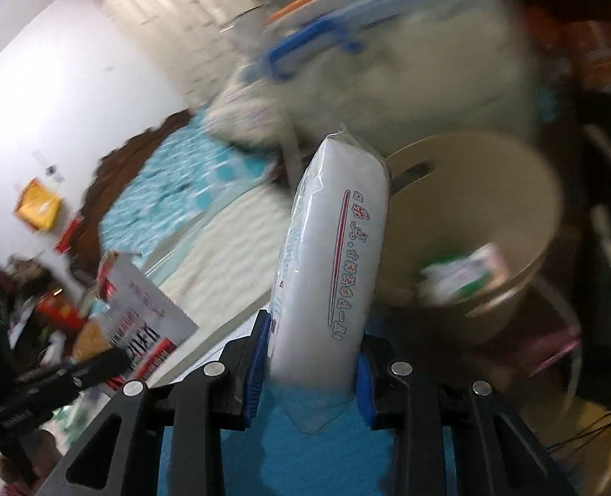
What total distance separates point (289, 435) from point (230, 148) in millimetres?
771

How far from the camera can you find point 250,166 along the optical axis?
0.671 m

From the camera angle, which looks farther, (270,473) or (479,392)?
(270,473)

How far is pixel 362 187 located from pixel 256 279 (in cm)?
21.6

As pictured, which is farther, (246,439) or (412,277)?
(412,277)

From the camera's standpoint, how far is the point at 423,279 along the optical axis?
1.160 ft

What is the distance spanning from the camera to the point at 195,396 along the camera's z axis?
0.202 ft

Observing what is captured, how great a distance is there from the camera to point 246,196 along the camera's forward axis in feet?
1.537

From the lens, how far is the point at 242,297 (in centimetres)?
28.6

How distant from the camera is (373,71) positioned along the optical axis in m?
0.264

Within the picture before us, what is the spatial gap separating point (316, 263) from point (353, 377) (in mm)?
43

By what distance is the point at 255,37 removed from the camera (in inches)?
12.99

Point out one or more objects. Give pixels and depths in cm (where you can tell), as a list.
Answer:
- white wrapper (144, 320)
- white packet (329, 276): 9.1 cm

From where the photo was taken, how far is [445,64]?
0.667 ft

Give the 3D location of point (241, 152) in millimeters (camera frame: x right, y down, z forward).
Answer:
(-176, -263, 705)

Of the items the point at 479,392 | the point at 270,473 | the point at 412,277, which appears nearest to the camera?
the point at 479,392

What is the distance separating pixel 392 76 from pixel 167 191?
4.405ft

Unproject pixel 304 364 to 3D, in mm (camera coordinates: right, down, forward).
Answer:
(0, 39, 87)
